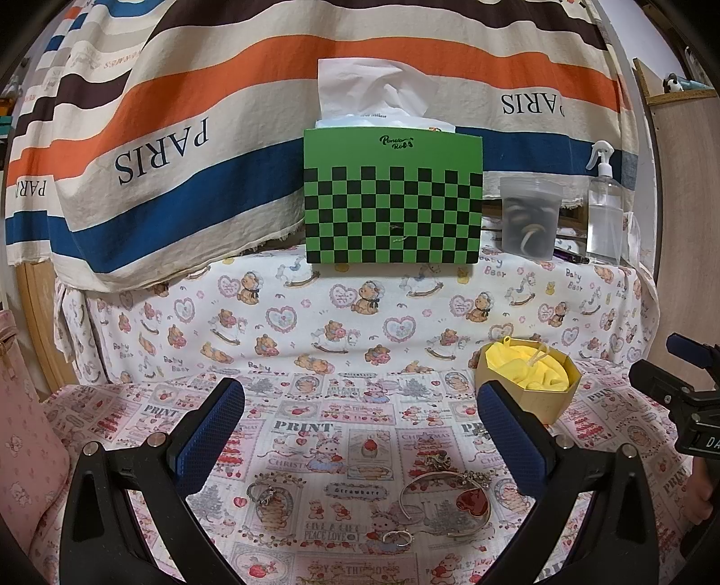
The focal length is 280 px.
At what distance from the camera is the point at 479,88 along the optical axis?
281 millimetres

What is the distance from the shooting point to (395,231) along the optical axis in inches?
9.89

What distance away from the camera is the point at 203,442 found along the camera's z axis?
68 mm

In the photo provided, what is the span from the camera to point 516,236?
30.8cm

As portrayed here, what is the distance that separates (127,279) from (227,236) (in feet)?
0.485

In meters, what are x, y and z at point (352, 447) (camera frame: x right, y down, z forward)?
(-0.005, 0.123, 0.208)

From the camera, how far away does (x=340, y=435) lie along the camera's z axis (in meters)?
0.221

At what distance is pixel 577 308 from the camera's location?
295mm

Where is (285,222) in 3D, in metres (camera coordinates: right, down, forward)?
(-0.087, -0.094, 0.317)

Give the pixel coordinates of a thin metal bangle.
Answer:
(432, 491)

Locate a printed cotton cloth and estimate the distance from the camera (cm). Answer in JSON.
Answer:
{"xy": [315, 432], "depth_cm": 22.4}

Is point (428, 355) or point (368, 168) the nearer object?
point (368, 168)

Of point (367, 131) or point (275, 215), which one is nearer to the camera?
point (367, 131)

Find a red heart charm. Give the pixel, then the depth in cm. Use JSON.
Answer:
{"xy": [473, 501], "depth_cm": 14.8}

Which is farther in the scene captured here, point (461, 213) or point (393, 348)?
point (393, 348)

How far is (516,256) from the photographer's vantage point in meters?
0.293

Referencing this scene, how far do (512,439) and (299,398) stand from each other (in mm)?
241

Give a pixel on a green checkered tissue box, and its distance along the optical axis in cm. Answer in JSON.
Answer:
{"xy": [393, 203], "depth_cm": 24.1}

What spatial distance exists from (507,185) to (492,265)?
0.117 m

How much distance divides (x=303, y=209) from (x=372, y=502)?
1.050 ft

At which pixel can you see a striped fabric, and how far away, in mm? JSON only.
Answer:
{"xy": [225, 113], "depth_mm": 219}

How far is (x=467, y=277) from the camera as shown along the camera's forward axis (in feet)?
0.940
